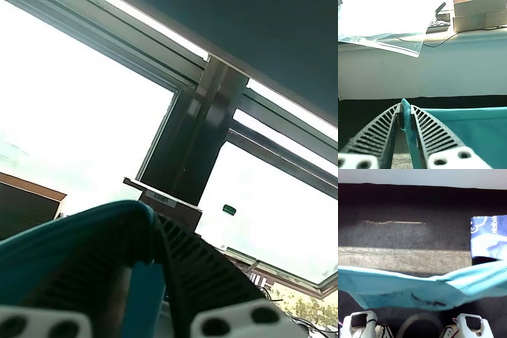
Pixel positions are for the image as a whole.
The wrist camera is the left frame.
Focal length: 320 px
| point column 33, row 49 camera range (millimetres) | 930 |
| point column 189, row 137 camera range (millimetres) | 959 |
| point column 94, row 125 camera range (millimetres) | 984 |
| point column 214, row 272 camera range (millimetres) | 95 |
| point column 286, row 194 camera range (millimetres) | 1121 |
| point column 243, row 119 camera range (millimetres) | 1055 |
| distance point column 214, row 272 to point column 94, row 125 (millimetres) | 937 |
